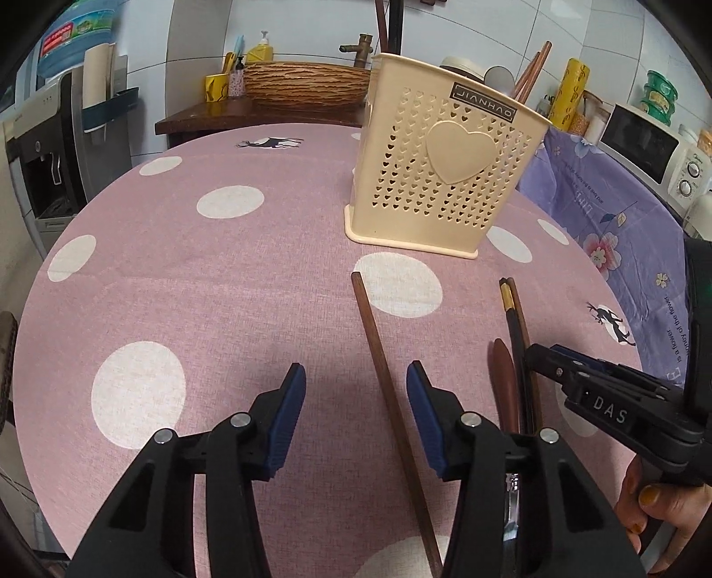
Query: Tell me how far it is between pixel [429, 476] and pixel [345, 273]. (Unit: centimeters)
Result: 14.8 centimetres.
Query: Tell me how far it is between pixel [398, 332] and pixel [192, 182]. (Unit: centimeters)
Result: 28.6 centimetres.
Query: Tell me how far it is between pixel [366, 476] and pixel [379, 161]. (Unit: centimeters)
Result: 19.3 centimetres.
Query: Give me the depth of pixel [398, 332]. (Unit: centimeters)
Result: 17.4 centimetres.
